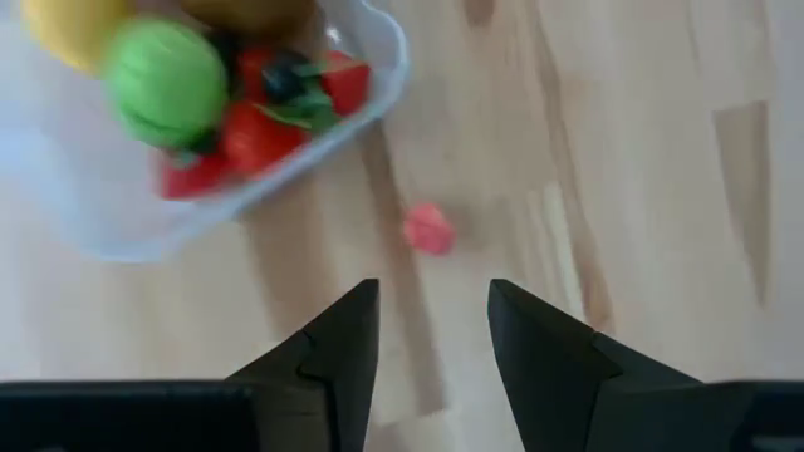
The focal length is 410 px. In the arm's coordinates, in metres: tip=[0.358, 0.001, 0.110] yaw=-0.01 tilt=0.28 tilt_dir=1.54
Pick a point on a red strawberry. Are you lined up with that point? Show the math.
Red strawberry: at (260, 139)
Where the gripper would land: (424, 253)
Error right in the image ≈ -0.077 m
Error up in the image ≈ 0.056 m
Image right, in the arm's axes = (cos(yaw), sin(yaw)) = (cos(-0.01), sin(-0.01)) = (1.000, -0.010)
Image up, in the arm's axes = (-sin(yaw), cos(yaw)) = (0.010, 1.000)
Move = error right × image right + error up × image up = -0.077 × (1.000, -0.010) + 0.056 × (0.010, 1.000) = (-0.076, 0.057) m
Target = tip + move = (0.358, 0.001) + (-0.076, 0.057) = (0.282, 0.058) m
Distance to move = √((-0.076)² + 0.057²) = 0.095 m
Lined up (within 0.02 m)? 0.095 ≥ 0.02, so no
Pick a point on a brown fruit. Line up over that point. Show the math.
Brown fruit: at (255, 18)
Where the gripper would land: (424, 253)
Error right in the image ≈ -0.075 m
Error up in the image ≈ 0.106 m
Image right, in the arm's axes = (cos(yaw), sin(yaw)) = (cos(-0.01), sin(-0.01)) = (1.000, -0.010)
Image up, in the arm's axes = (-sin(yaw), cos(yaw)) = (0.010, 1.000)
Move = error right × image right + error up × image up = -0.075 × (1.000, -0.010) + 0.106 × (0.010, 1.000) = (-0.074, 0.107) m
Target = tip + move = (0.358, 0.001) + (-0.074, 0.107) = (0.284, 0.108) m
Distance to move = √((-0.074)² + 0.107²) = 0.130 m
Lined up before moving (within 0.02 m)? 0.130 ≥ 0.02, so no
